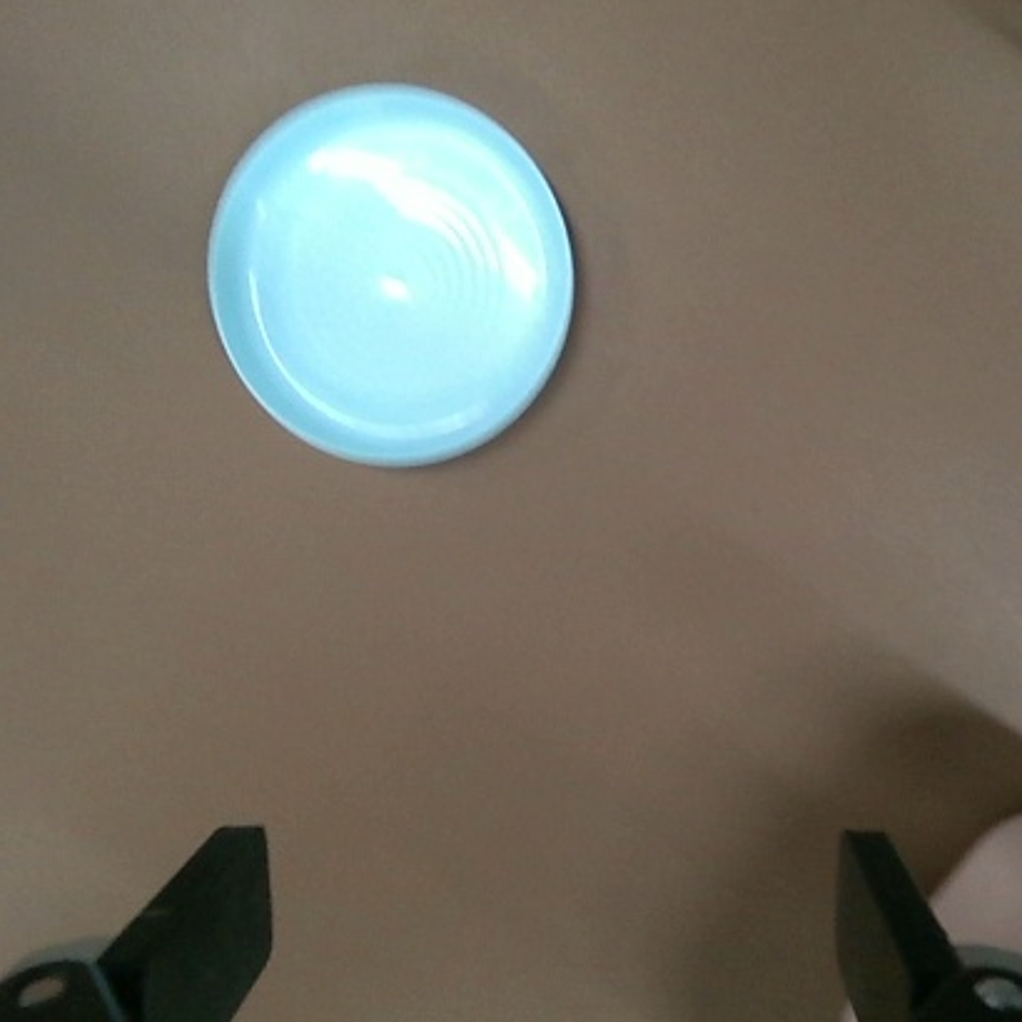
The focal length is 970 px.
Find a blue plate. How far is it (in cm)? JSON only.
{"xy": [395, 272], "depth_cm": 49.8}
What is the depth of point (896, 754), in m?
0.527
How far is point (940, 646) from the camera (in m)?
0.519
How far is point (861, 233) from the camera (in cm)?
49.4
